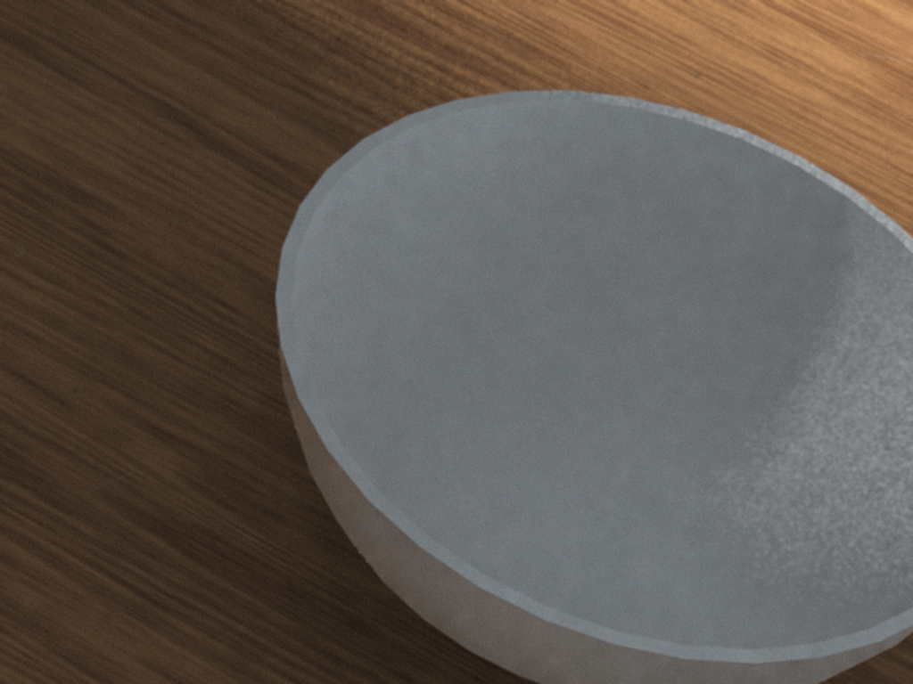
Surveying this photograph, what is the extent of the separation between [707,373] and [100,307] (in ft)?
0.410

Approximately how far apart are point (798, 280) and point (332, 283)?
0.329 feet

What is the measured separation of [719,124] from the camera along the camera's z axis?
623 millimetres

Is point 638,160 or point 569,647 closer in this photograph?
point 569,647

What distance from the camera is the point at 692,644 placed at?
1.936 ft

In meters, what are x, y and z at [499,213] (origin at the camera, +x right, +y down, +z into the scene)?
(0.009, -0.026, 0.623)

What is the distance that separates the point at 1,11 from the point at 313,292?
0.437 feet

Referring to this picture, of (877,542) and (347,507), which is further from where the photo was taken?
(877,542)

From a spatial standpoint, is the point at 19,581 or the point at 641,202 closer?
the point at 19,581

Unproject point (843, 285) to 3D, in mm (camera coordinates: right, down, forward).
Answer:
(78, -11, 622)

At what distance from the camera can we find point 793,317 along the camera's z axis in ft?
2.059

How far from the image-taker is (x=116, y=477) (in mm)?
590

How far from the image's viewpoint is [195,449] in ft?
1.969

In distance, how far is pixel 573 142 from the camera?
0.622 meters

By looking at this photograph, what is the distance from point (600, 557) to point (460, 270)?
6.6 centimetres

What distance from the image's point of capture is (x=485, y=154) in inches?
24.25

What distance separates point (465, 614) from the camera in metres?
0.532

